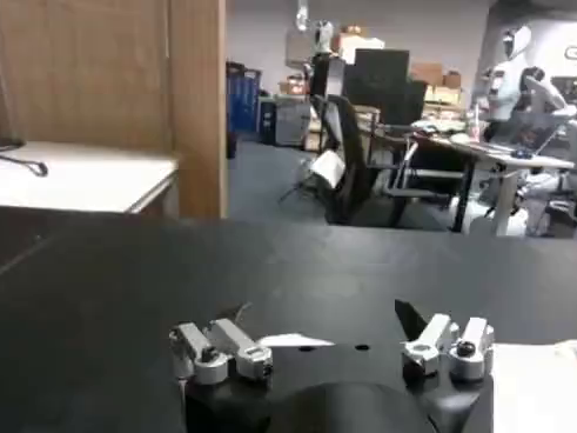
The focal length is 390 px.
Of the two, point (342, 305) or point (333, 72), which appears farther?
point (333, 72)

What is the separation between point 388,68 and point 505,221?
1.116 metres

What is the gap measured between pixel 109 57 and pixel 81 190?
0.709m

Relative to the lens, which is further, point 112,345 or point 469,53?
point 469,53

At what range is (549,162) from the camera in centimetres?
153.9

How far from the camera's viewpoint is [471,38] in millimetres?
6242

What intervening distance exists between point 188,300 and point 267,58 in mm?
6555

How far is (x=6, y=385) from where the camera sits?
0.286 metres

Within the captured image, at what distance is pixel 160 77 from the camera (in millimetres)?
1331

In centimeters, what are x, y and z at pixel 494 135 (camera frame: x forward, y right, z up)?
(211.0, 115.5, 45.1)

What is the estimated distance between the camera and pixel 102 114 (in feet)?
4.383

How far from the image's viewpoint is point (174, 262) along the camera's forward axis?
19.01 inches

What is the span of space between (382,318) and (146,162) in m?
0.840

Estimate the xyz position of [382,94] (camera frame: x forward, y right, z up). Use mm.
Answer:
(2329, 575, 739)

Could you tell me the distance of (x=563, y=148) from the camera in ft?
6.268

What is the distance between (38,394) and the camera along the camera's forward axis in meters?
0.280

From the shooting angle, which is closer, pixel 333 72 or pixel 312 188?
pixel 333 72

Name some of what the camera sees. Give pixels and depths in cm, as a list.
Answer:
- shirt (563, 379): 28.8 cm
